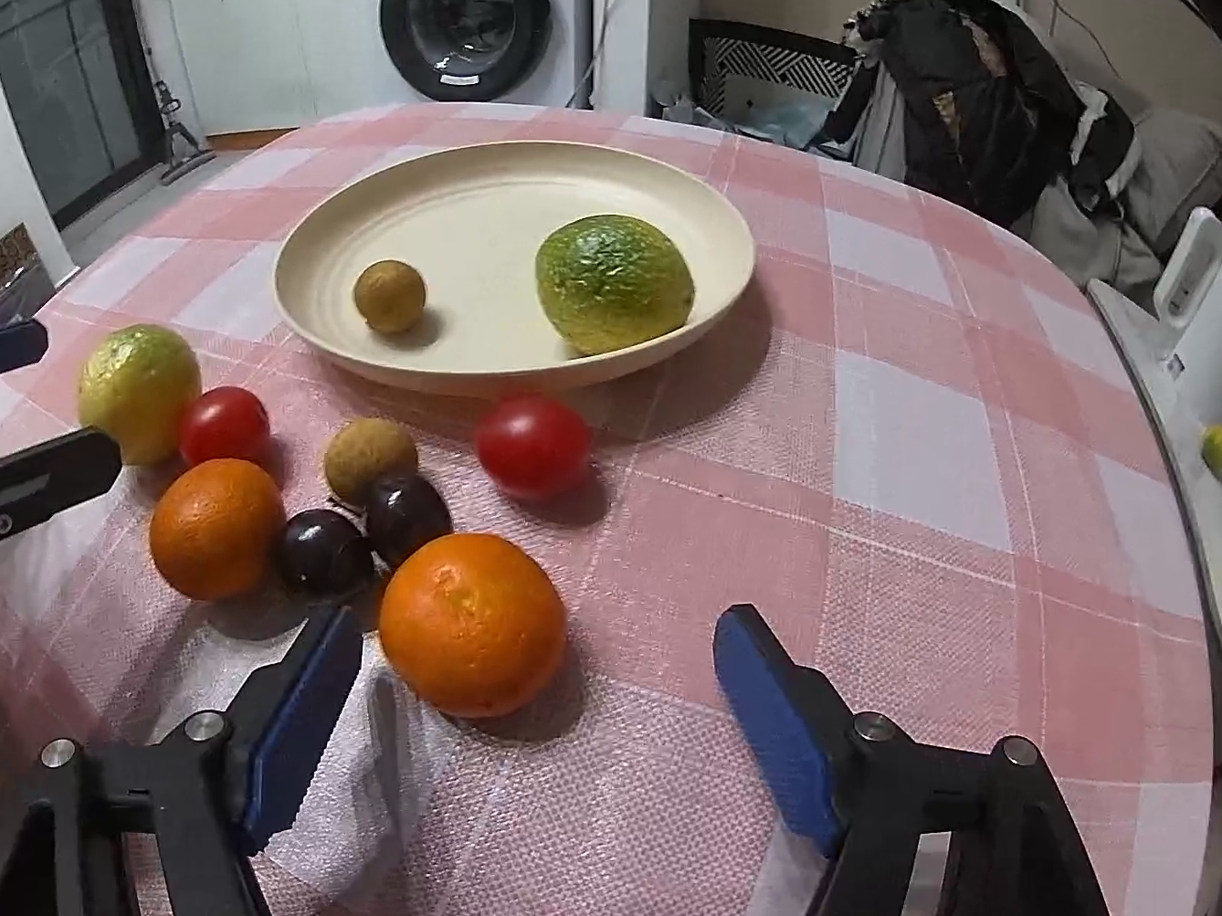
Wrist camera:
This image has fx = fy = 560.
**Question:** If you faced the camera, which of your ears, right or left, would be nearer to the dark plum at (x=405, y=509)? Format: JSON
**Answer:** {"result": "right"}

**Question:** If this photo were cropped to just its right half, would most of the dark plum survive the crop? Format: JSON
**Answer:** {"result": "no"}

